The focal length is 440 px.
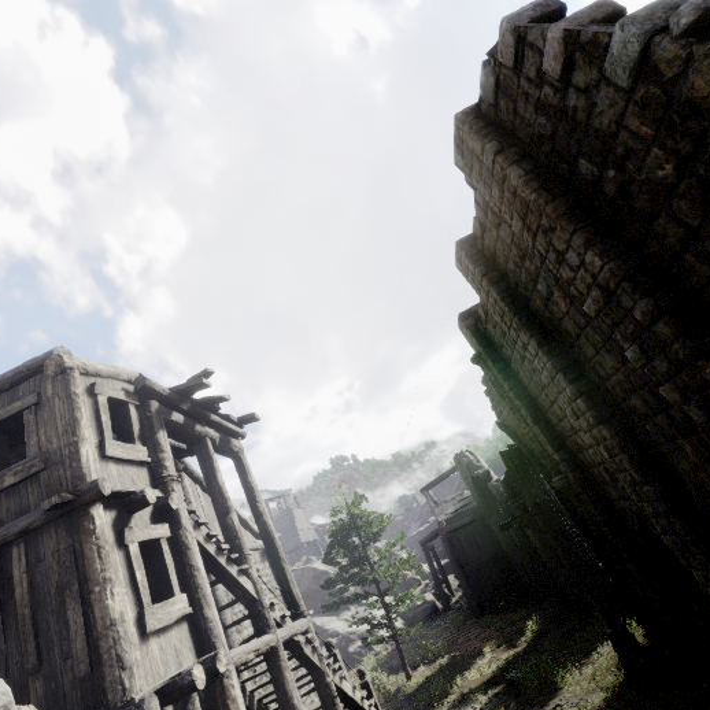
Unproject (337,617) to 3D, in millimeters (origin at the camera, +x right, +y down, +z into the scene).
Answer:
(-1441, 20028, 34972)

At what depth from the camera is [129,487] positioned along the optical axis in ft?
25.6

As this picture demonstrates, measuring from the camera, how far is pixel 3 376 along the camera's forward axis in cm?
779

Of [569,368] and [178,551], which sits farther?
[569,368]

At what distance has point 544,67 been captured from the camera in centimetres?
577

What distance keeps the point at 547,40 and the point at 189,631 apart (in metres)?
10.2

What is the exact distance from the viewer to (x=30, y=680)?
575 cm

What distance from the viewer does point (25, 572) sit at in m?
6.23

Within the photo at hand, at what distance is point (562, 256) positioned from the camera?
7296 mm

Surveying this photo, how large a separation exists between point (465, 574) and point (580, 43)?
29079 mm

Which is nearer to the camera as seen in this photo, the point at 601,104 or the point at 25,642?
the point at 601,104

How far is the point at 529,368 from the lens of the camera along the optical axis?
43.7ft

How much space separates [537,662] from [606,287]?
1490 centimetres

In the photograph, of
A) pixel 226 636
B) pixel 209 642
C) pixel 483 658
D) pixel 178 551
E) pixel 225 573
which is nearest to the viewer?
pixel 209 642

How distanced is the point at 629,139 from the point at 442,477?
32.0 meters

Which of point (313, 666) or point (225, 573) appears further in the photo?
point (313, 666)

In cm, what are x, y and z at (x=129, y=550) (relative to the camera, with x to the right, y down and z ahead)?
(-355, 304, 688)

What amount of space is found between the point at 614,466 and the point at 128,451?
33.4 ft

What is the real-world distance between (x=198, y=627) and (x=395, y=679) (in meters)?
18.9

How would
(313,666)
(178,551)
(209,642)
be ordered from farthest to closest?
(313,666), (178,551), (209,642)

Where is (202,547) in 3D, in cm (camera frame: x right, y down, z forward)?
(-309, 384, 889)

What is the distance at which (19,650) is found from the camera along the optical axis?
592 cm

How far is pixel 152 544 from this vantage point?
308 inches
